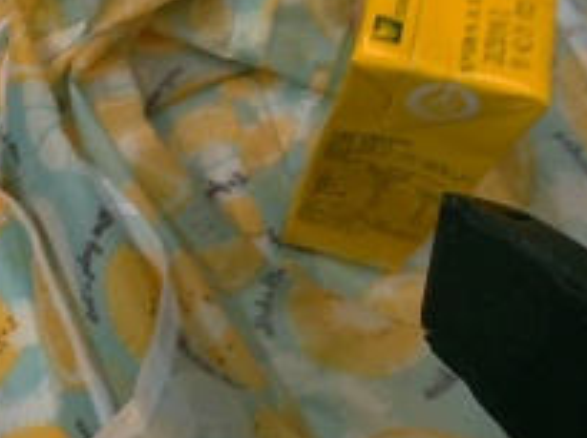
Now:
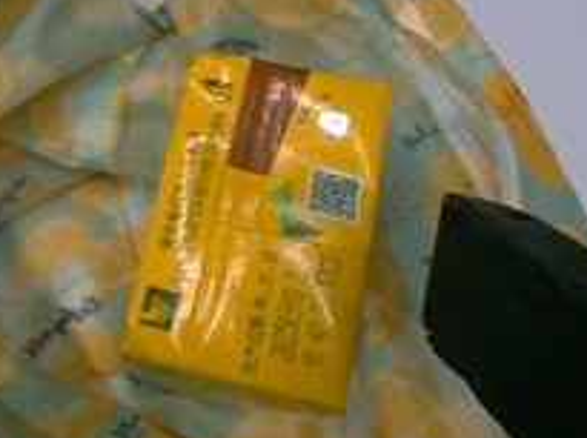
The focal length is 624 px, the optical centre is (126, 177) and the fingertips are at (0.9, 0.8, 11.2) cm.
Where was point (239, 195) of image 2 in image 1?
out of view
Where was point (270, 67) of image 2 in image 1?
out of view
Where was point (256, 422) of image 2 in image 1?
[395, 283]
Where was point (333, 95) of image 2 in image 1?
out of view
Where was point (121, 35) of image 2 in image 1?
out of view
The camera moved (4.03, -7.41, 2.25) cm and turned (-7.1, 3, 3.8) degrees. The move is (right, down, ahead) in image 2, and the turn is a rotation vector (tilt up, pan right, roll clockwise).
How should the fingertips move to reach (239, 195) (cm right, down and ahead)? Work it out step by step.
Match in image 1: out of view, so can't triangulate
Estimated depth ≈ 11.4 cm
Right of the camera = (x - centre x) · depth / focal length = (239 - 126) · 11.4 / 624 = 2.1 cm
Down from the camera = (y - centre y) · depth / focal length = (195 - 177) · 11.4 / 624 = 0.3 cm
From the fingertips = (right, down, depth) - fingertips = (2.1, 0.3, 11.4) - (0.9, 0.8, 11.2) = (1.2, -0.5, 0.2) cm
Is that point where the fingertips would close? yes
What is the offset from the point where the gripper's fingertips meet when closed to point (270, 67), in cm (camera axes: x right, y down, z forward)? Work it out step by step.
Match in image 1: out of view, so can't triangulate
Estimated depth ≈ 12.3 cm
Right of the camera = (x - centre x) · depth / focal length = (270 - 126) · 12.3 / 624 = 2.8 cm
Down from the camera = (y - centre y) · depth / focal length = (67 - 177) · 12.3 / 624 = -2.2 cm
From the fingertips = (right, down, depth) - fingertips = (2.8, -2.2, 12.3) - (0.9, 0.8, 11.2) = (1.9, -3.0, 1.1) cm
Is that point where the fingertips would close? no
